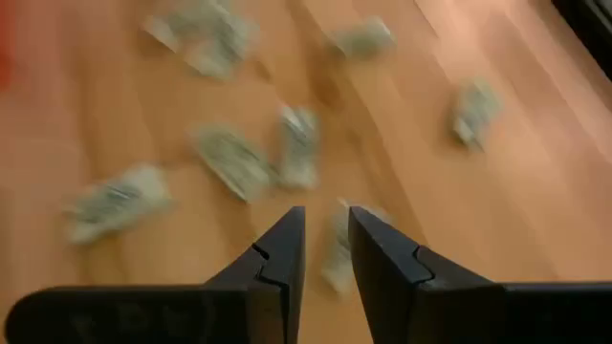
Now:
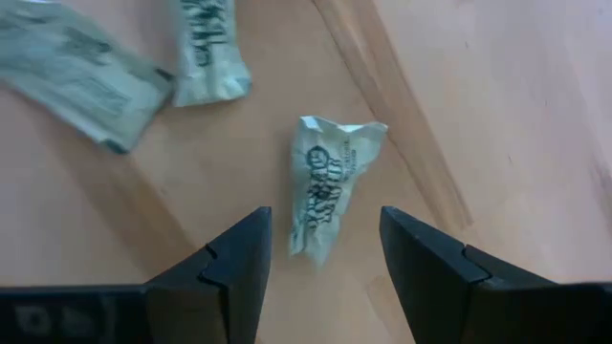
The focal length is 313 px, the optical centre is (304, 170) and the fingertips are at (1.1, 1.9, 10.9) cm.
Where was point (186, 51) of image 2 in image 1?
[288, 159]
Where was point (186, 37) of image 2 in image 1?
[289, 153]
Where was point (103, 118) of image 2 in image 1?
[241, 183]
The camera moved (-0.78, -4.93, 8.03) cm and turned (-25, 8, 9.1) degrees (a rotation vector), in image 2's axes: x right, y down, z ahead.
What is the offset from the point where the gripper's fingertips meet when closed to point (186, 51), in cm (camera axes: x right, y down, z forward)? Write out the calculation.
In image 1: (288, 159)
Lens distortion: small
Without the rotation = (288, 159) rotated by (25, -8, -9.1) degrees = (225, 16)
Disparity in x = 225 - 186 = 39 px
Pixels from centre = 225 - 304 = -79 px
Depth = (focal length * move right - pixels from centre * move ahead) / disparity = (313 * (-0.78) - (-79) * 8.03) / 39 = (-244.14 - (-634.37)) / 39 = 390.23 / 39 = 10.0 cm
Right of the camera = (x - centre x) * depth / focal length = (186 - 304) * 10.0 / 313 = -3.8 cm
Down from the camera = (y - centre y) * depth / focal length = (51 - 170) * 10.0 / 313 = -3.8 cm
From the fingertips = (right, down, depth) - fingertips = (-3.8, -3.8, 10.0) - (1.1, 1.9, 10.9) = (-4.9, -5.7, -0.9) cm
Is that point where the fingertips would close? no
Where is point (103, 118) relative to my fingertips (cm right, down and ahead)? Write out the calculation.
In image 1: (241, 183)
Lens distortion: small
Without the rotation = (241, 183) rotated by (25, -8, -9.1) degrees = (178, 53)
Disparity in x = 178 - 103 = 75 px
Pixels from centre = 178 - 304 = -126 px
Depth = (focal length * move right - pixels from centre * move ahead) / disparity = (313 * (-0.78) - (-126) * 8.03) / 75 = (-244.14 - (-1011.78)) / 75 = 767.64 / 75 = 10.2 cm
Right of the camera = (x - centre x) * depth / focal length = (103 - 304) * 10.2 / 313 = -6.6 cm
Down from the camera = (y - centre y) * depth / focal length = (118 - 170) * 10.2 / 313 = -1.7 cm
From the fingertips = (right, down, depth) - fingertips = (-6.6, -1.7, 10.2) - (1.1, 1.9, 10.9) = (-7.7, -3.6, -0.7) cm
Is that point where the fingertips would close? no
